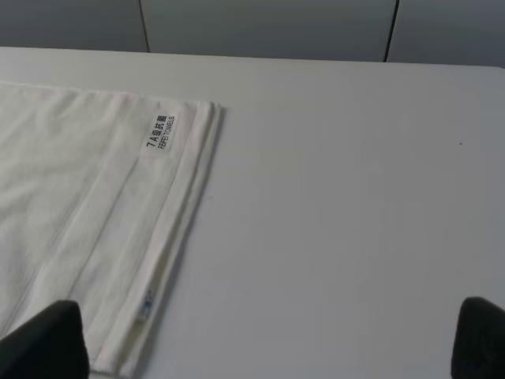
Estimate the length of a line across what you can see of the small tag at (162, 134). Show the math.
Physical size ~ 3.1 cm
Edge pixels: (148, 130), (172, 137)
Size in pixels = sqrt((172 - 148)**2 + (137 - 130)**2) = 25 px
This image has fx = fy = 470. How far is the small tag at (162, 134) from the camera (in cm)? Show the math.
Distance = focal length * physical size / size in pixels = 470 * 3.1 / 25 = 58.3 cm
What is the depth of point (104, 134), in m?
0.556
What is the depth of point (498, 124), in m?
0.564
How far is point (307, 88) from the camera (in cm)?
61.5
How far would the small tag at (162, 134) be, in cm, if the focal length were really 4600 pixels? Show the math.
Distance = focal length * physical size / size in pixels = 4600 * 3.1 / 25 = 570.4 cm
